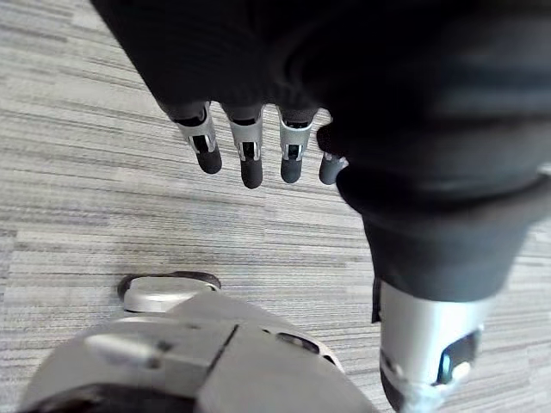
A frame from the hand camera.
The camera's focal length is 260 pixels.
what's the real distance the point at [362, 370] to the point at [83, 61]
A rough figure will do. roughly 96 cm
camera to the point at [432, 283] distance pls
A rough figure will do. 7 cm from the camera.
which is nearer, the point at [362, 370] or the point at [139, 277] The point at [139, 277], it seems.
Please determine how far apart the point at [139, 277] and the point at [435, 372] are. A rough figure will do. Best guess: 56 cm.
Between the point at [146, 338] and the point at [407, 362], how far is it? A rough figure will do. approx 13 cm
